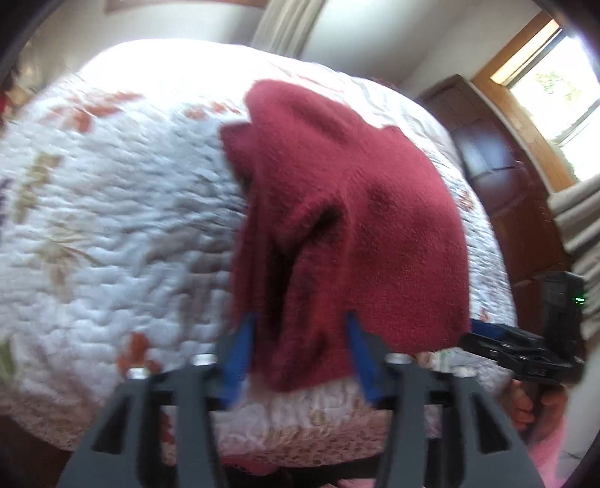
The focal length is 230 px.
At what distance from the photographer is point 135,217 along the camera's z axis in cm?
18.4

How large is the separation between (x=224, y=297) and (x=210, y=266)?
0.099ft

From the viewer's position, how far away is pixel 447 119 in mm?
956

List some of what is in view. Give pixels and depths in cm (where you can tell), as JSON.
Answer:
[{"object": "bed", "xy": [112, 210], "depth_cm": 17.5}, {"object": "red garment", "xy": [349, 225]}]

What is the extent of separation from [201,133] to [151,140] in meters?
0.066

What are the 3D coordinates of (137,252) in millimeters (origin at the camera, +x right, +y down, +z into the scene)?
(-151, -3, 175)

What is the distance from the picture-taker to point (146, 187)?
0.636 feet

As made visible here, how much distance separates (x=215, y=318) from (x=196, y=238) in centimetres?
7.4

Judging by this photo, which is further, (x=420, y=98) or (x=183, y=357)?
(x=420, y=98)

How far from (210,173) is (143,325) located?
16.1cm

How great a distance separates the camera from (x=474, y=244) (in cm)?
41.0

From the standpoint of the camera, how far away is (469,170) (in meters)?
0.870

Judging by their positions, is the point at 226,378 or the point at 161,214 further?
the point at 161,214

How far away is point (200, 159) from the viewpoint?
21.9cm

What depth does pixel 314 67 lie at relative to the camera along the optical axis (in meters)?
0.787

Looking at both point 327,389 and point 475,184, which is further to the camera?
point 475,184

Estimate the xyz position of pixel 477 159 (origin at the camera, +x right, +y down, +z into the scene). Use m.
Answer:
(0.901, -0.490, 0.834)

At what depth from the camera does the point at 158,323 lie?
6.39 inches
